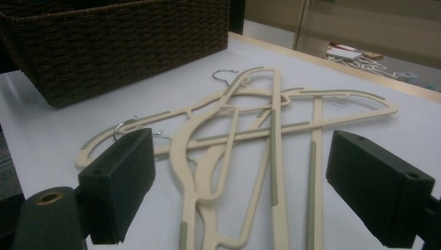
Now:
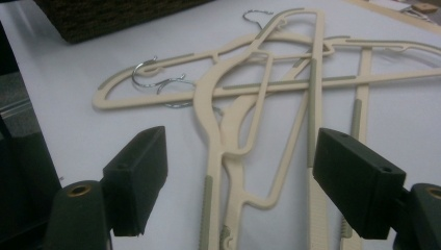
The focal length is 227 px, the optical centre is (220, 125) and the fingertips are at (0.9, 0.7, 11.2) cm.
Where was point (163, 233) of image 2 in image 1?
out of view
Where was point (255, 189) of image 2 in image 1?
[227, 230]
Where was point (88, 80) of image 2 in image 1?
[72, 142]
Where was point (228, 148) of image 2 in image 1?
[201, 195]
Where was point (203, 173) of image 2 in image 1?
[178, 220]
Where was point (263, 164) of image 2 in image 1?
[233, 206]
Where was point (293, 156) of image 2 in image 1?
[260, 198]
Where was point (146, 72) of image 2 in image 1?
[126, 130]
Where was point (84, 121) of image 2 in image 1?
[67, 180]
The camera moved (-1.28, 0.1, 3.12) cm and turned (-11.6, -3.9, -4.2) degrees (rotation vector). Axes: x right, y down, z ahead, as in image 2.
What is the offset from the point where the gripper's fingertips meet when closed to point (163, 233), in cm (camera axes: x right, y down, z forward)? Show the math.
Match in image 1: out of view, so can't triangulate
Depth ≈ 15.5 cm
Right of the camera = (x - centre x) × depth / focal length = (163 - 220) × 15.5 / 227 = -3.9 cm
Down from the camera = (y - centre y) × depth / focal length = (233 - 125) × 15.5 / 227 = 7.4 cm
Offset = (right, down, depth) - fingertips = (-3.9, 7.4, 15.5) - (0.9, 0.7, 11.2) = (-4.8, 6.7, 4.3) cm
Between the fingers? no
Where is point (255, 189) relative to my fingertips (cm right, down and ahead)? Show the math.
Match in image 1: (227, 230)
Lens distortion: small
Without the rotation = (227, 230) rotated by (11.6, 3.9, 4.2) degrees = (236, 179)
Parallax in x = 236 - 255 = -19 px
Pixels from centre = 236 - 220 = 16 px
Depth = (focal length × move right - pixels from centre × move ahead) / parallax = (227 × (-1.28) - 16 × 3.12) / (-19) = (-290.56 - 49.92) / (-19) = -340.48 / (-19) = 17.9 cm
Right of the camera = (x - centre x) × depth / focal length = (255 - 220) × 17.9 / 227 = 2.8 cm
Down from the camera = (y - centre y) × depth / focal length = (189 - 125) × 17.9 / 227 = 5.0 cm
Offset = (right, down, depth) - fingertips = (2.8, 5.0, 17.9) - (0.9, 0.7, 11.2) = (1.9, 4.3, 6.7) cm
Between the fingers? no
